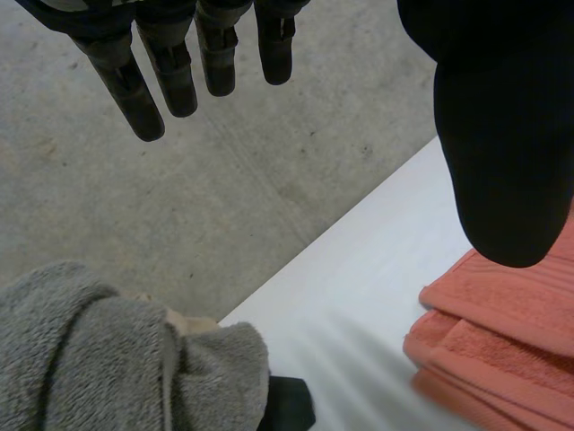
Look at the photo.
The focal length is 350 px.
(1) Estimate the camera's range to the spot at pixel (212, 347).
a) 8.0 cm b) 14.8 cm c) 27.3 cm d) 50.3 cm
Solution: c)
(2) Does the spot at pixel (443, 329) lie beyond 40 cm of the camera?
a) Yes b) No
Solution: b)
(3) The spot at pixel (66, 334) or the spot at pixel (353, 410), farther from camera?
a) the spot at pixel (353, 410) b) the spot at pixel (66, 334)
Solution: a)
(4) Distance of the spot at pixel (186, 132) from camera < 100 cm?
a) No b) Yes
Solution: b)
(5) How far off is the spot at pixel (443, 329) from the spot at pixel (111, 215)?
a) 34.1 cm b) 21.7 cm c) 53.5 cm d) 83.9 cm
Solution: c)
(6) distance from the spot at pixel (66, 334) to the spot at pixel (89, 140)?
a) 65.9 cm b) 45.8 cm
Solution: b)
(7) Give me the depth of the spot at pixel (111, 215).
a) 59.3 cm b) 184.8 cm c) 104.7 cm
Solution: a)
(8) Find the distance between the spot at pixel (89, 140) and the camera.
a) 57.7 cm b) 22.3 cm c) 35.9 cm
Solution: a)
